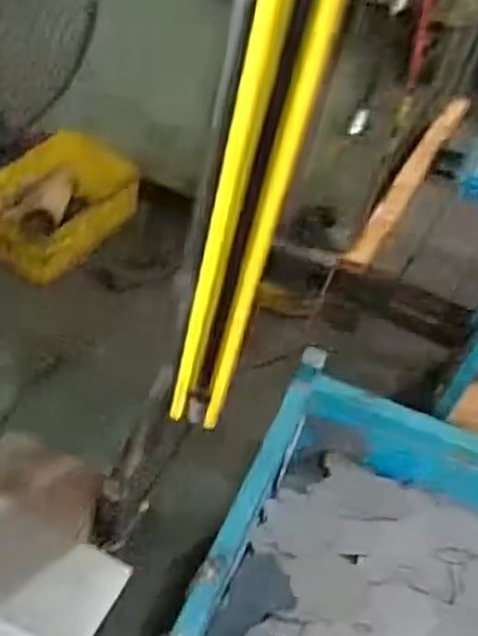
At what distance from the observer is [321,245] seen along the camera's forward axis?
2472mm

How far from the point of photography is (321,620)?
1233 mm

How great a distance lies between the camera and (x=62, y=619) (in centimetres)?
62.4

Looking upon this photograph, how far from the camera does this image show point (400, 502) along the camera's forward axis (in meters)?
1.466

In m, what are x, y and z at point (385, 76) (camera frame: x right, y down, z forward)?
(0.353, -0.587, 2.166)

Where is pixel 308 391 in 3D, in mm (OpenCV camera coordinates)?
(128, 148, 1475)

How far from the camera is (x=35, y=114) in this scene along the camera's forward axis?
2.751m

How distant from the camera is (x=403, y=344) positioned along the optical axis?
2453 millimetres

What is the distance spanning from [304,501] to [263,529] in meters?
0.100

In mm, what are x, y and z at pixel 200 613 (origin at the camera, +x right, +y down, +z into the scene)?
(-53, 437, 1063)

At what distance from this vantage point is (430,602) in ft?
4.276

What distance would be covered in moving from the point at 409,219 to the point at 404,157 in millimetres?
225

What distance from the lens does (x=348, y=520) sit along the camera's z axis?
1391 mm

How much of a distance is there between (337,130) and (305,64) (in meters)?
1.794

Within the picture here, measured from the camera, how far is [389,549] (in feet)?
4.452
